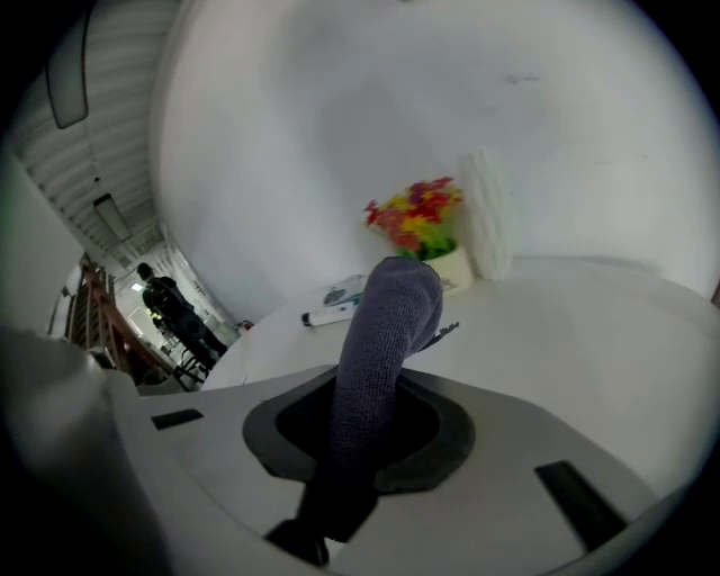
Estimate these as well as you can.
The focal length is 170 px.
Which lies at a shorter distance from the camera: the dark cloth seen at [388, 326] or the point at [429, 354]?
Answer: The dark cloth seen at [388, 326]
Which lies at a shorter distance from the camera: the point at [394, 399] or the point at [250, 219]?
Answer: The point at [394, 399]
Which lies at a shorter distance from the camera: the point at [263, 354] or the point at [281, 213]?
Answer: The point at [263, 354]
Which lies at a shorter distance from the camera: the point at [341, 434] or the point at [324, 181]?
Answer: The point at [341, 434]
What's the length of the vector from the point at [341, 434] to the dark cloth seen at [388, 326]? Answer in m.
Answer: 0.063 m
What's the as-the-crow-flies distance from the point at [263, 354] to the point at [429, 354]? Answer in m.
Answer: 0.380 m
